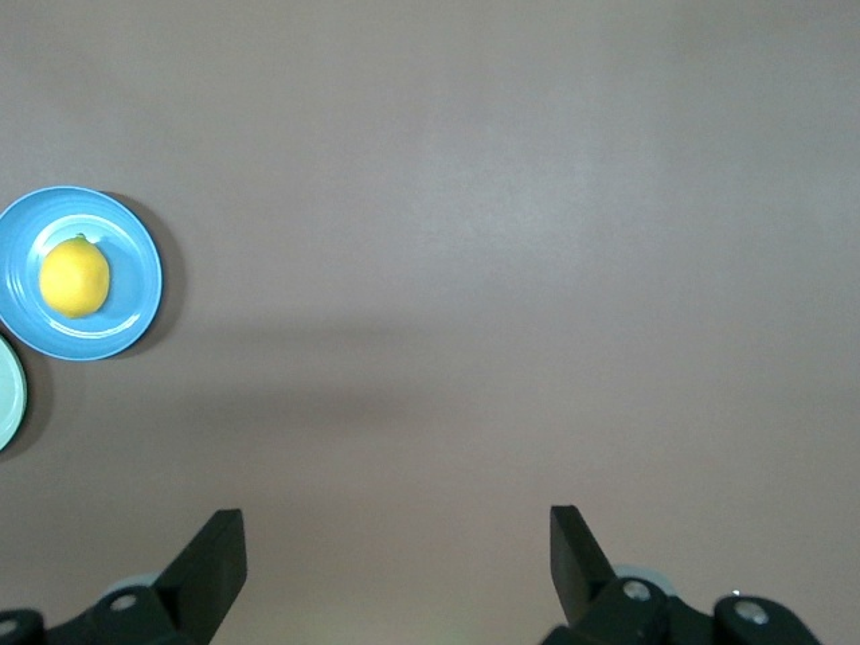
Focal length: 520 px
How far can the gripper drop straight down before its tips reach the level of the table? approximately 46.2 cm
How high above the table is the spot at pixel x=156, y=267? approximately 1.9 cm
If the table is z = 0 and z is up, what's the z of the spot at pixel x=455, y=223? approximately 0.0 cm
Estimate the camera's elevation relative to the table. approximately 61.7 cm
